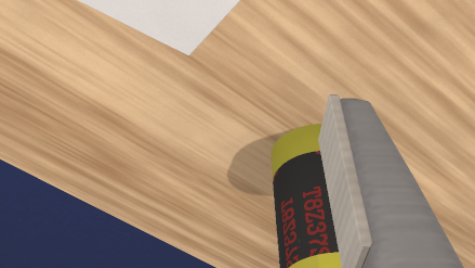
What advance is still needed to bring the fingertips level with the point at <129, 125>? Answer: about 122 mm
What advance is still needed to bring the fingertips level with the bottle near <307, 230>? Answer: about 69 mm
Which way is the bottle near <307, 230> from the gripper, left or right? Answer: right
